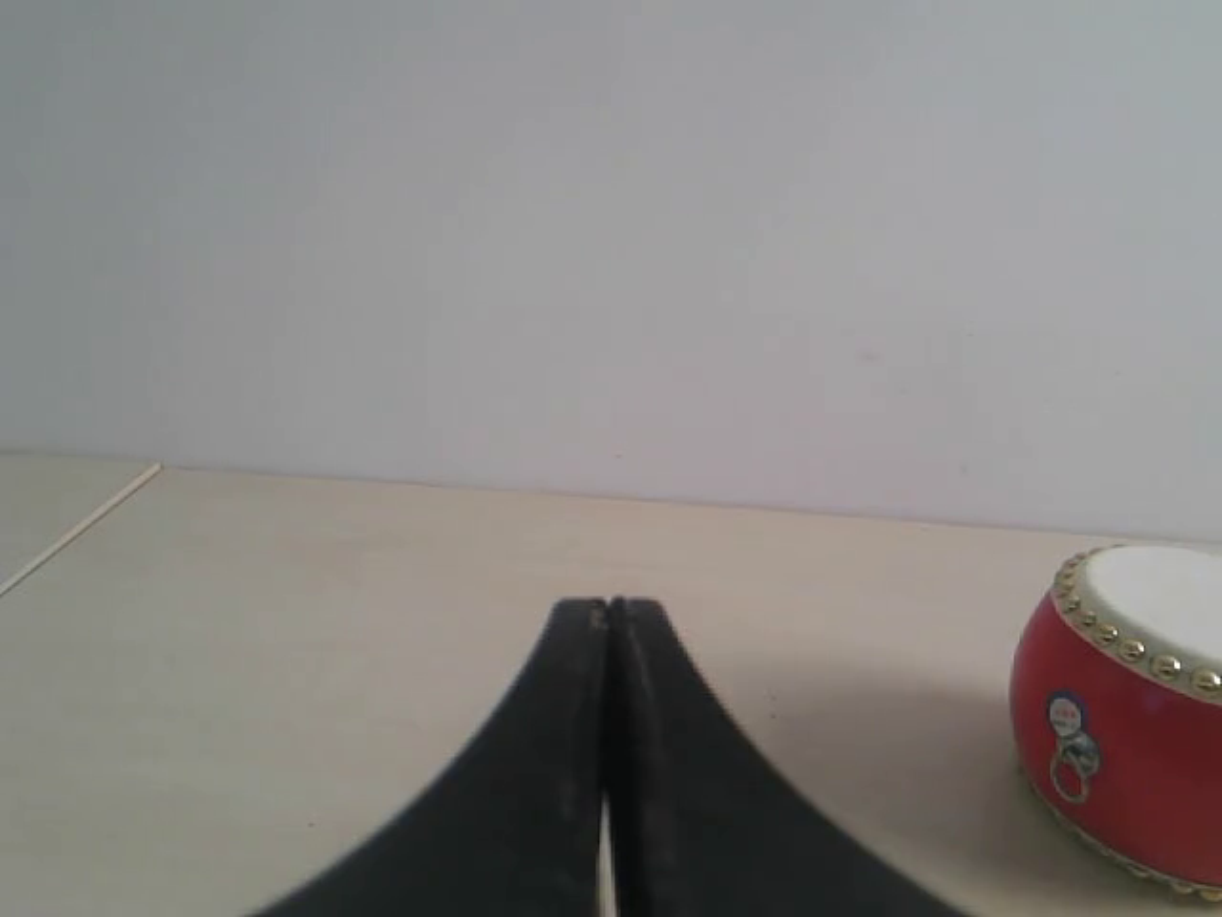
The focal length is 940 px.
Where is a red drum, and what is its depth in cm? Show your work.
Location: (1129, 736)
Endpoints: (1115, 547), (1115, 860)
Size in pixels = 860 - 547 = 313 px
Physical size ≈ 12.1 cm
Depth = focal length * physical size / size in pixels = 940 * 12.1 / 313 = 36.3 cm
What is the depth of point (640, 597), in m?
0.540
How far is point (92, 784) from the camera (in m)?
0.390
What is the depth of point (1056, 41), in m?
0.497
